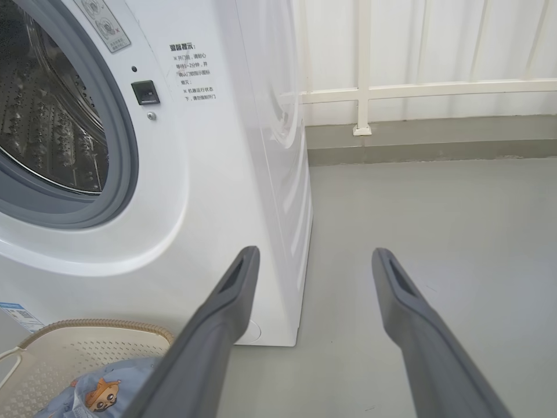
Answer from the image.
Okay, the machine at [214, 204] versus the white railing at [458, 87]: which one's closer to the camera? The machine
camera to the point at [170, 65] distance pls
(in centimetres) 24.7 cm
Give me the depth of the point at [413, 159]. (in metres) 1.039 m
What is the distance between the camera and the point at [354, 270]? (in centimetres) 65.1 cm
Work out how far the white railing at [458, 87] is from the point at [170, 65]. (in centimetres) 106.9 cm
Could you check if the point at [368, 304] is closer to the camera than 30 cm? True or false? False
